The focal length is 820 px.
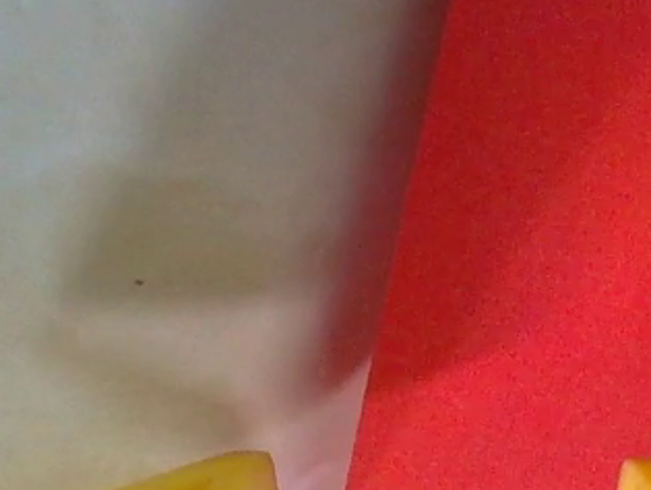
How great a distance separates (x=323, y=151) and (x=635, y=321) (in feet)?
0.251

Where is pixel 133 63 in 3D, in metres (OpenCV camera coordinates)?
(-0.015, -0.015, 0.067)

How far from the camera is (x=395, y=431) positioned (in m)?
0.110

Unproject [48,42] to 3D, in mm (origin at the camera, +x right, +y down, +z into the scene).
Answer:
(-20, -15, 63)

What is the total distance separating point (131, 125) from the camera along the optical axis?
7.0 centimetres

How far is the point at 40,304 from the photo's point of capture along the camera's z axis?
74 mm

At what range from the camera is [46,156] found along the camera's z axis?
0.222 feet

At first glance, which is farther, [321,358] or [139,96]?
[321,358]

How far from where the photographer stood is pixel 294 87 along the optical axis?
0.076 meters

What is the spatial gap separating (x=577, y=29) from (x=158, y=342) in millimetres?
57

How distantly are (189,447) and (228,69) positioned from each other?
0.044 metres

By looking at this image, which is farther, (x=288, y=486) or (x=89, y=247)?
(x=288, y=486)

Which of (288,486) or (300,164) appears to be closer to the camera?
(300,164)

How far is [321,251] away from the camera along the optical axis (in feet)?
0.292

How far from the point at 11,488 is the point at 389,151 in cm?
4.9

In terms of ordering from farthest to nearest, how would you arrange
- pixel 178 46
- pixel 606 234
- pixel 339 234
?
1. pixel 606 234
2. pixel 339 234
3. pixel 178 46

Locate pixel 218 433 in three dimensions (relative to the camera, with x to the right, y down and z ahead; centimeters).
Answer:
(-1.2, 2.1, 9.5)

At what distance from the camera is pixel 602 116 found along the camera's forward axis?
101 mm

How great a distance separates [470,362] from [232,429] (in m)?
0.034

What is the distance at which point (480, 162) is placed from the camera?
0.306ft

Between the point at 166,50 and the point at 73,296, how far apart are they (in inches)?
0.93

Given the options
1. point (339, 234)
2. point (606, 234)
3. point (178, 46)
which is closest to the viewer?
point (178, 46)

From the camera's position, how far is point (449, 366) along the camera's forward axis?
109mm
